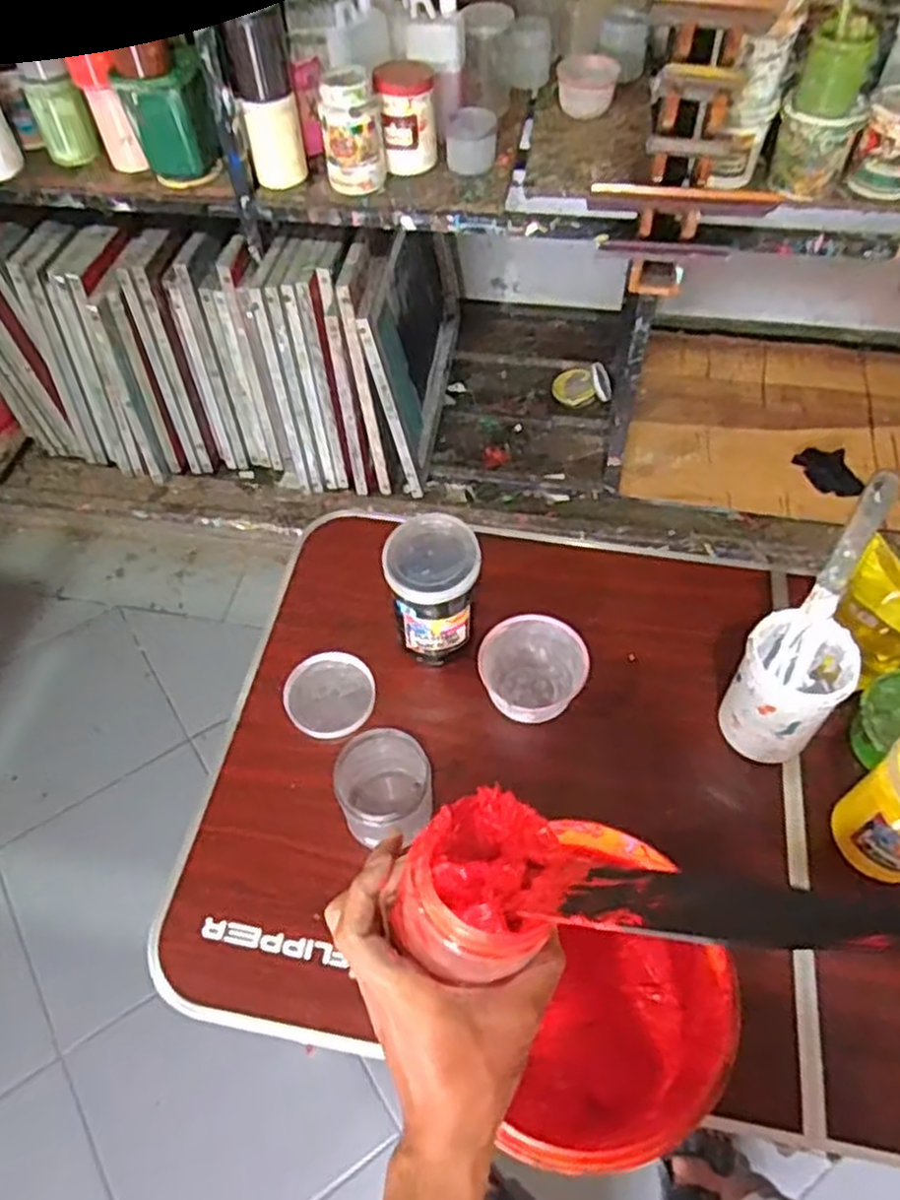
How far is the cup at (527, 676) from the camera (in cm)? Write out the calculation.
Opposite edges: (476, 667), (590, 667)
Physical size ≈ 12.6 cm
Apparent size = 590 − 476 = 114 px
Focal length ≈ 780 px
Depth = focal length × physical size / apparent size = 780 × 12.6 / 114 = 86.2 cm
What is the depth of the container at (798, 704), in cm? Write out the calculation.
Opposite edges: (839, 623), (730, 748)
Physical size ≈ 16.6 cm
Apparent size = √((839 − 730)² + (748 − 623)²) = 166 px
Depth = focal length × physical size / apparent size = 780 × 16.6 / 166 = 78.0 cm
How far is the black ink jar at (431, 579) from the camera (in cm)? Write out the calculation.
Opposite edges: (432, 512), (431, 664)
Physical size ≈ 16.6 cm
Apparent size = √((432 − 431)² + (664 − 512)²) = 152 px
Depth = focal length × physical size / apparent size = 780 × 16.6 / 152 = 85.2 cm
